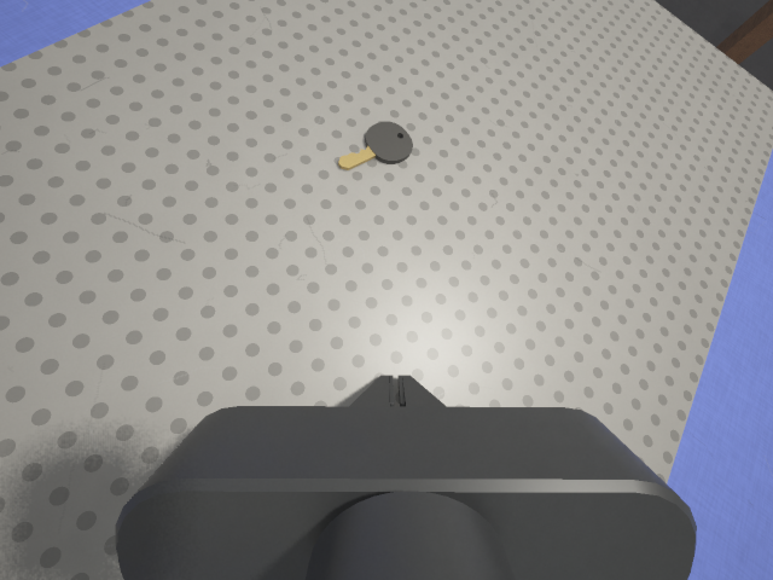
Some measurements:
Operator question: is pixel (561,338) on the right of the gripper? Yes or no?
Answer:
yes
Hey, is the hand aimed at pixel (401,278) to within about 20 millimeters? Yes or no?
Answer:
no
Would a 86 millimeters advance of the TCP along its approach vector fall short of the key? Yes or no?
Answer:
no
